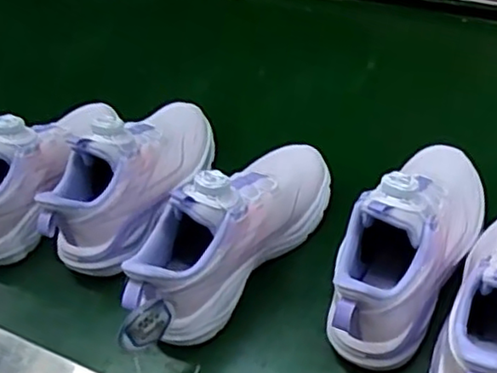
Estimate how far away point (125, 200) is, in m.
0.584
